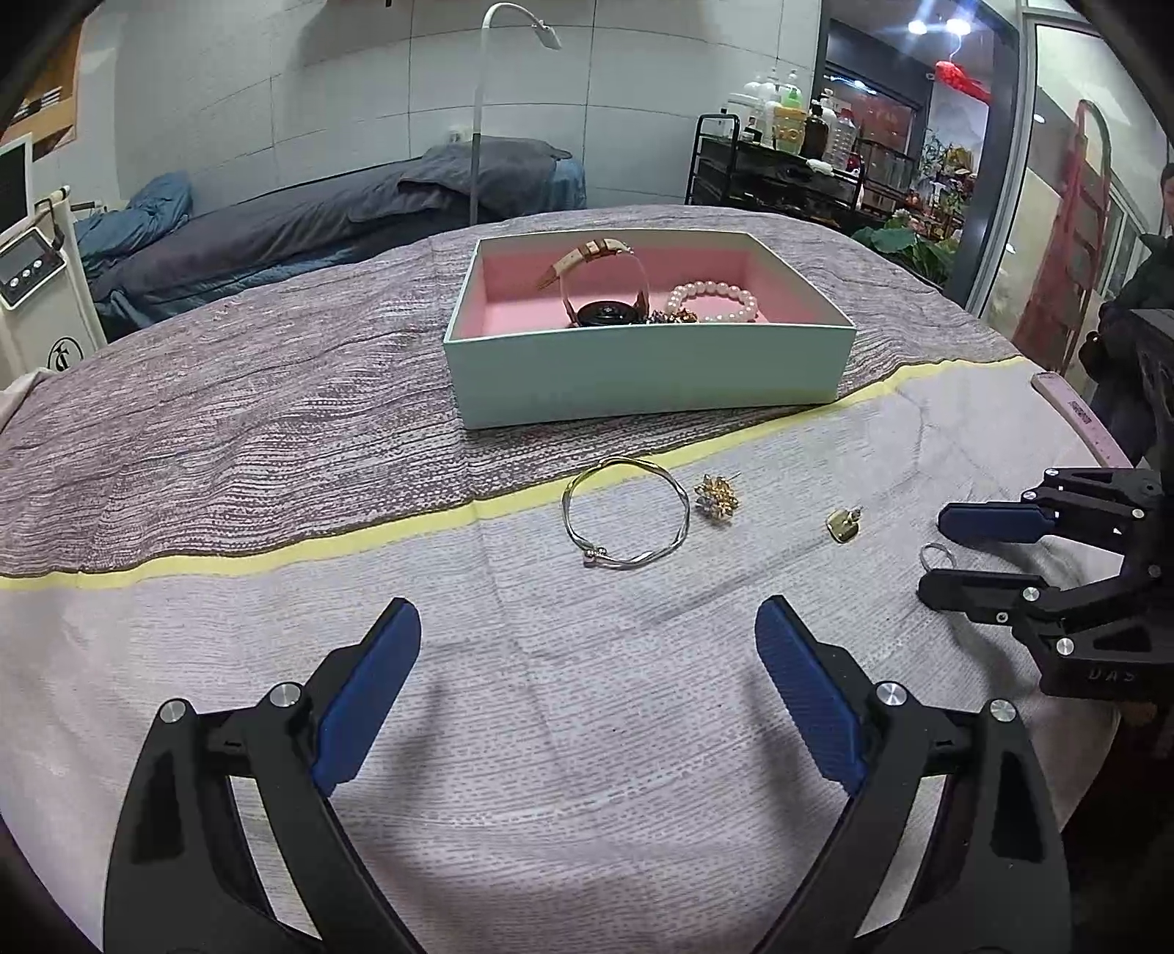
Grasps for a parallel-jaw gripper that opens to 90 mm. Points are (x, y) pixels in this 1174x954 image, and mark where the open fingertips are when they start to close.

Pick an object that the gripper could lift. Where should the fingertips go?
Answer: [[688, 548], [736, 463]]

